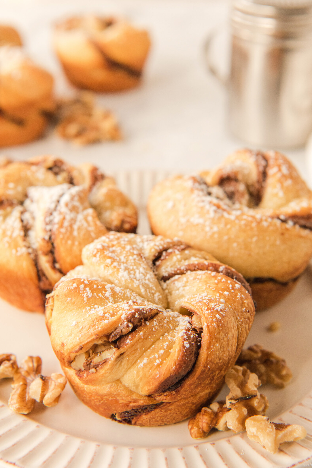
measured depth of the surface at (95,358) = 273 mm
less depth (the surface at (174,334) vs the blurred pastry in background at (101,52)) = the surface at (174,334)
shallower of the surface at (293,142) and the twisted pastry bun at (145,332) = the twisted pastry bun at (145,332)
